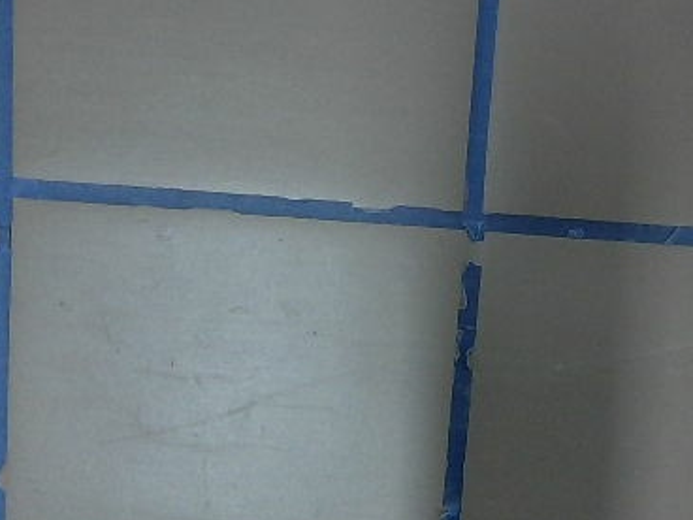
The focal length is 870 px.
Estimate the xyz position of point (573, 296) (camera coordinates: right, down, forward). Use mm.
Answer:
(119, 19, 451)

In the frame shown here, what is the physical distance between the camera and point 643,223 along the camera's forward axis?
0.44 metres

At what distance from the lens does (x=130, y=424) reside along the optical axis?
479 mm

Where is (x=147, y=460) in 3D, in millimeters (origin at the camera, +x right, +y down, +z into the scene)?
(-105, 107, 481)

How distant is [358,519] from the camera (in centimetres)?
47.7

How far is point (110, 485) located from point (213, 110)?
0.21 metres

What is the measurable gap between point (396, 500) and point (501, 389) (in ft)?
0.27

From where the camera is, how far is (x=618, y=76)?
17.07 inches

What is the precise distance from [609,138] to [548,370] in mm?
126

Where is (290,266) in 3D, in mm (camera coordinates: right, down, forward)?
(-28, 3, 461)

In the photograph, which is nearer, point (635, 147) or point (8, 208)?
point (635, 147)

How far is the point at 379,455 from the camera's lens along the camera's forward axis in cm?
47.1

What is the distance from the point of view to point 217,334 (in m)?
0.47

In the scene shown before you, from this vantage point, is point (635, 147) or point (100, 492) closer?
point (635, 147)

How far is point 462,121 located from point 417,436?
16.8 centimetres

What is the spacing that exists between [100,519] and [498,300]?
243 millimetres

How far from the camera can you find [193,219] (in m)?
0.46

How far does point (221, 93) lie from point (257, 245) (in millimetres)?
80

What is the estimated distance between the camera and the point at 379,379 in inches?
18.32

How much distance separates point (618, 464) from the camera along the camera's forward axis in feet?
1.51

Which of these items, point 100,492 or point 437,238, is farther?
point 100,492
